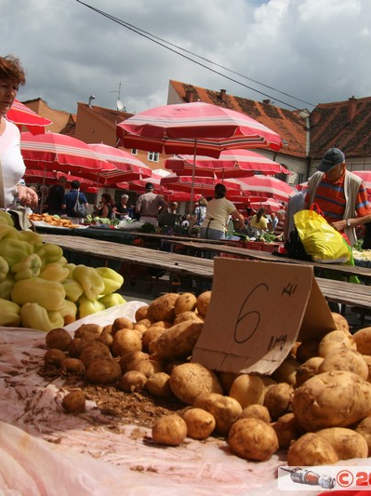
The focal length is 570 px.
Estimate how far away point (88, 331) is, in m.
2.197
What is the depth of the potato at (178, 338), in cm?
196.1
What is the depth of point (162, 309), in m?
2.383
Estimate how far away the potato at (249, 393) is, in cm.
169.5
